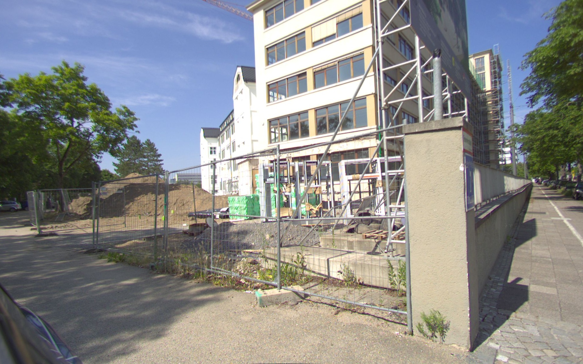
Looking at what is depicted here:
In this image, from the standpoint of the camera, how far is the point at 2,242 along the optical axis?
11.7 metres

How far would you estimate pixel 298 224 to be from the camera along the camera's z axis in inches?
427

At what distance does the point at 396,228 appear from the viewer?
722cm

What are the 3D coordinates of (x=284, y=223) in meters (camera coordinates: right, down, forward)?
(-0.08, 1.45, 10.69)

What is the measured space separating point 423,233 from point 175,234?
943cm

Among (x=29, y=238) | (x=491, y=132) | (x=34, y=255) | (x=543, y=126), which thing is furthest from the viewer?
(x=491, y=132)

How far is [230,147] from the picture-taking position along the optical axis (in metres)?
70.0

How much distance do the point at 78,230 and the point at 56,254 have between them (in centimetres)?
744

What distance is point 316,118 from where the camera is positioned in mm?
27896

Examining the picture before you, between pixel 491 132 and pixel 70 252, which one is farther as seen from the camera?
pixel 491 132

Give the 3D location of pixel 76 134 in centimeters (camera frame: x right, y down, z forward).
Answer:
(-1567, -336, 2253)

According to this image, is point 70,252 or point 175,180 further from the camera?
point 70,252

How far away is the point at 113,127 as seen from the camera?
22.5 meters

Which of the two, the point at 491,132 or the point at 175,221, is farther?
the point at 491,132

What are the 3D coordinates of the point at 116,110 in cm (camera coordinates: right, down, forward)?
(-1395, -559, 2483)

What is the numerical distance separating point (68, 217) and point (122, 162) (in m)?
63.2

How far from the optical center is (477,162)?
2516 millimetres

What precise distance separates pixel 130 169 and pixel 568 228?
3395 inches

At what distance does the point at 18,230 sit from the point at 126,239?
9.08 metres

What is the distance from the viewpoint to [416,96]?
14.0 feet

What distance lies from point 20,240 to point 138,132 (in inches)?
581

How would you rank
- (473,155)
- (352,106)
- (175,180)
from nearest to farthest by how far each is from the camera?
1. (473,155)
2. (352,106)
3. (175,180)

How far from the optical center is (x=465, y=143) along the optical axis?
2.53 metres
